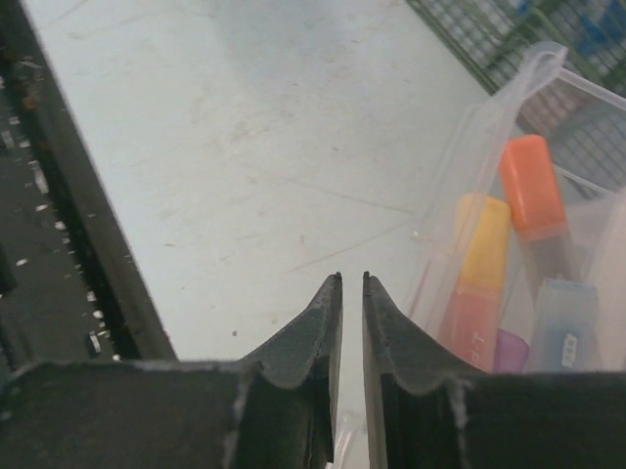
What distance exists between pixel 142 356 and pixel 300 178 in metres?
0.171

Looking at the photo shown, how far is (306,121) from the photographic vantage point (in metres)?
0.334

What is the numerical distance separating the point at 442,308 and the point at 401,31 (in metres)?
0.274

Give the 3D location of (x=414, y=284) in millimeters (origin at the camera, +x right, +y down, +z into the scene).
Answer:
(79, 39, 323)

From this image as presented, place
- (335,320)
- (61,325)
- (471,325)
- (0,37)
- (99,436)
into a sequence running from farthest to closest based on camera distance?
(0,37)
(61,325)
(471,325)
(335,320)
(99,436)

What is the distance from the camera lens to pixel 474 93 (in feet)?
1.142

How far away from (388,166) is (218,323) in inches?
6.96

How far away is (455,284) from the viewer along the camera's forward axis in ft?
0.541

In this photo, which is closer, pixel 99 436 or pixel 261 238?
pixel 99 436

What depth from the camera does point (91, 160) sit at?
32.2cm

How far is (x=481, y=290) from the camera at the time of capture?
163mm

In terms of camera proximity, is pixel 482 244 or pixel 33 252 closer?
pixel 482 244

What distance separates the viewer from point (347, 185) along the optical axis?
0.331 m

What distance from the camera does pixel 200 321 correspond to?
312 mm

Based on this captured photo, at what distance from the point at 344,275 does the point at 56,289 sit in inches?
7.87

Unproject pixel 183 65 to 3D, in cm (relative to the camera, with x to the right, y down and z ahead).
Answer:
(-9.7, -12.8, 33.1)

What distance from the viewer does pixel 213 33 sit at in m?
0.335

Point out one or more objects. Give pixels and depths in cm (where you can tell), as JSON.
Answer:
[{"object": "small orange block", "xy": [530, 186], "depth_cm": 17.5}, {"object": "clear plastic drawer box", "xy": [535, 106]}, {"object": "yellow block", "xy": [484, 239], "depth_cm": 17.0}]
